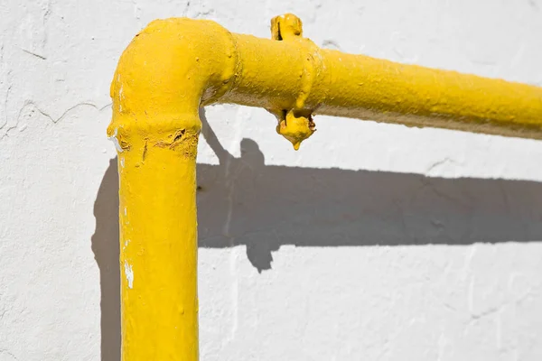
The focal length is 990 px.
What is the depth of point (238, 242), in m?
0.662
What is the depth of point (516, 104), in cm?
65.6
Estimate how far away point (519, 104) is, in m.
0.658
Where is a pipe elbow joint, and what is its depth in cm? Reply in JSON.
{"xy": [171, 76], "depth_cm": 50.3}
